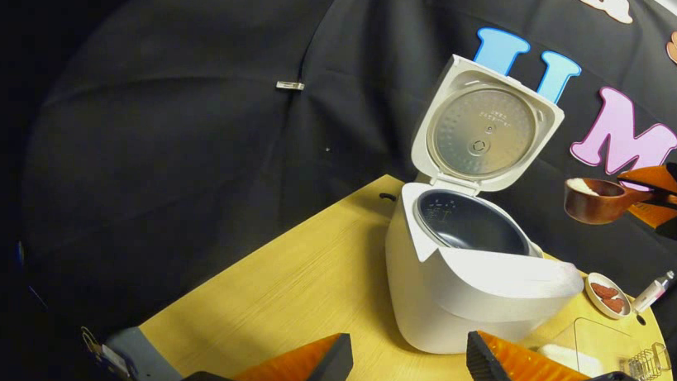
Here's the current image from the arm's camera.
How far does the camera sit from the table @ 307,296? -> 36.9 centimetres.
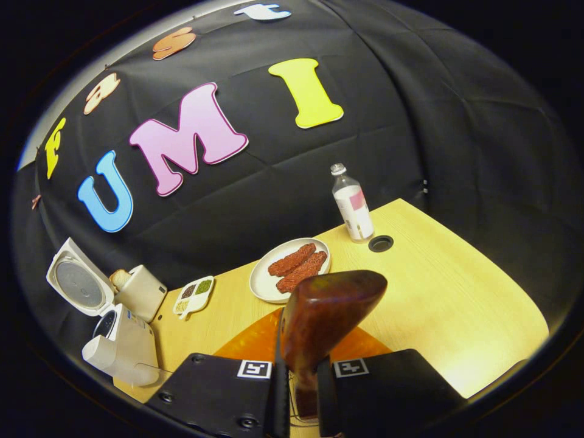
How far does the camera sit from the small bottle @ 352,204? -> 37.0 centimetres.
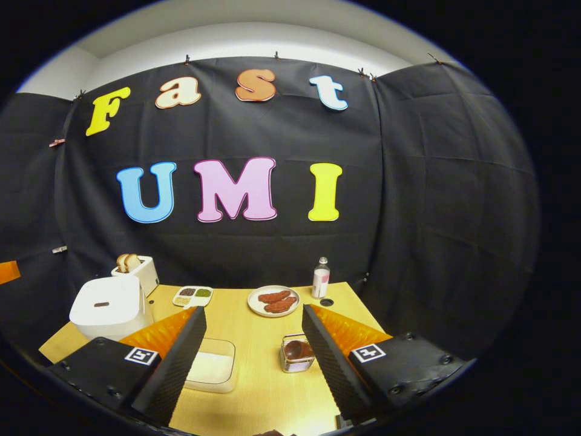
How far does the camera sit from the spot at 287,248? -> 91.8 centimetres.
